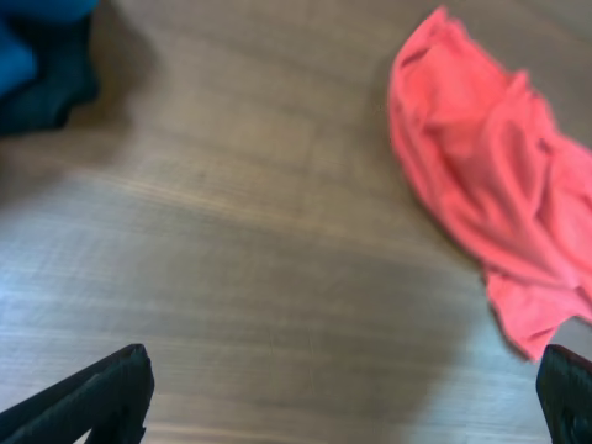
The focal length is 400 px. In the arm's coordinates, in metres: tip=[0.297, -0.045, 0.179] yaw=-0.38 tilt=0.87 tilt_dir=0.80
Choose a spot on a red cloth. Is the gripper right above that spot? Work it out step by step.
Red cloth: at (571, 238)
Where the gripper would land: (225, 361)
Error right in the picture ≈ 0.317 m
Error up in the picture ≈ 0.116 m
Picture right, in the arm's axes = (cos(yaw), sin(yaw)) = (cos(-0.38), sin(-0.38)) = (0.929, -0.371)
Picture up, in the arm's axes = (-sin(yaw), cos(yaw)) = (0.371, 0.929)
Move = error right * picture right + error up * picture up = 0.317 * (0.929, -0.371) + 0.116 * (0.371, 0.929) = (0.338, -0.010) m
Target = tip + move = (0.297, -0.045) + (0.338, -0.010) = (0.635, -0.055) m
Distance to move = sqrt(0.338^2 + (-0.010)^2) = 0.338 m
Lined up (within 0.02 m)? 0.338 >= 0.02, so no
